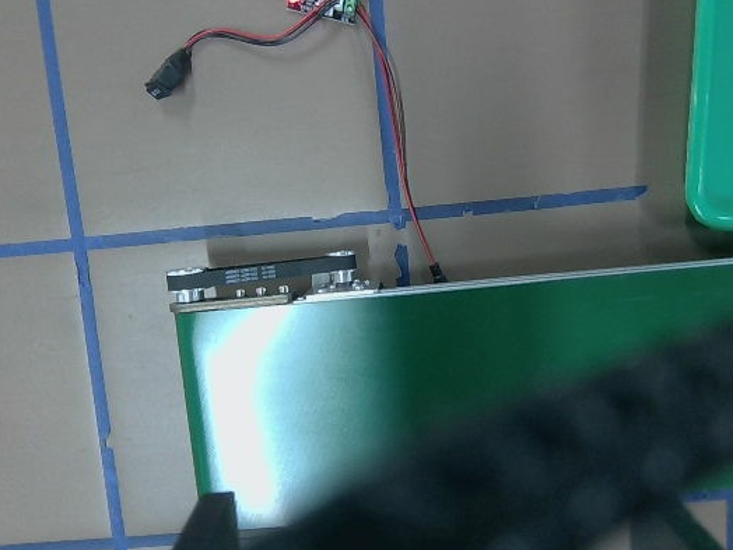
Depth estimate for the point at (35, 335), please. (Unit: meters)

About 0.501 m

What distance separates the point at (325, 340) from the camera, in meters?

About 0.416 m

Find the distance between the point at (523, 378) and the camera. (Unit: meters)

About 0.414 m

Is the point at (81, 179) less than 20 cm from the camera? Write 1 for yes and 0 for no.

0

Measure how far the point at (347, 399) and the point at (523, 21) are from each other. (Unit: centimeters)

About 29.3 cm

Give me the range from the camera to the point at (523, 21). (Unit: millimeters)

About 462 mm

